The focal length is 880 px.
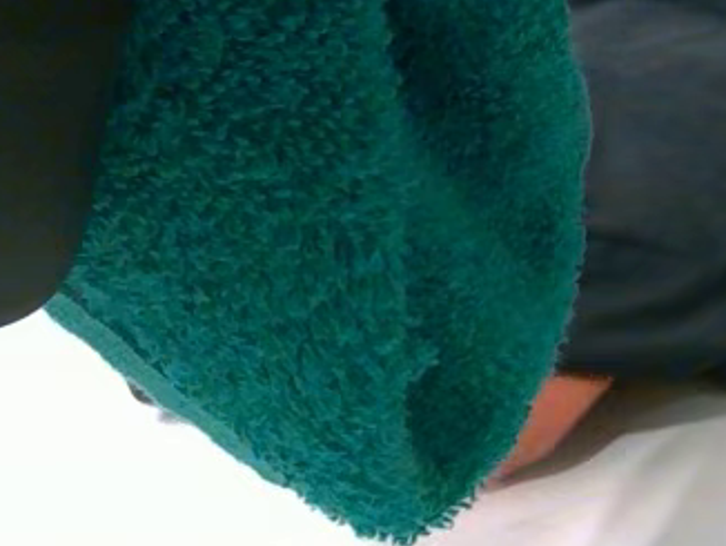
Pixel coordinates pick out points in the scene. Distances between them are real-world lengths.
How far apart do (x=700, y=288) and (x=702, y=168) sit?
0.052 metres

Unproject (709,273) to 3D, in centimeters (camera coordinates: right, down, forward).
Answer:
(10.6, 0.0, 25.9)

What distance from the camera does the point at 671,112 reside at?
1.020ft

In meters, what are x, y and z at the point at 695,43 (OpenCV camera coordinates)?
(0.133, -0.092, 0.334)

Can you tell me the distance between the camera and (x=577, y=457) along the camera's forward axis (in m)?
0.251

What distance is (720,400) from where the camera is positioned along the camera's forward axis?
246mm

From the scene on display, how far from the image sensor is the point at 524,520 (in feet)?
0.777

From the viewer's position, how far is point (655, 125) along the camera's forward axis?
12.16 inches

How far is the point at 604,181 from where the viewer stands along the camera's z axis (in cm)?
29.7

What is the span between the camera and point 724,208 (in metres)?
0.272

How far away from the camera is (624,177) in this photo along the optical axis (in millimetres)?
296

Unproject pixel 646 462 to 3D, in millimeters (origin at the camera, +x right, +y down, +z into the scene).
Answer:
(77, 52, 236)

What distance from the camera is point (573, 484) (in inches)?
9.49
